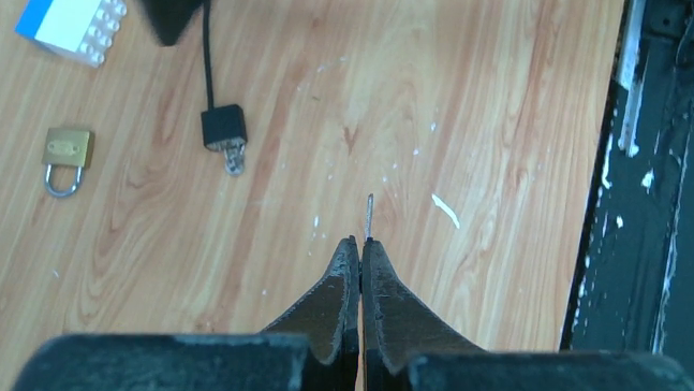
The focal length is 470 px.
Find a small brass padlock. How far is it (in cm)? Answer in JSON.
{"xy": [69, 141], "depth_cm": 38.7}
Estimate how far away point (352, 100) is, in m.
0.398
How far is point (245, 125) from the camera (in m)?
0.389
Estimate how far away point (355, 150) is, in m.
0.391
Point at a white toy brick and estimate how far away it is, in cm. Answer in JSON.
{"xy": [75, 11], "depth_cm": 38.3}
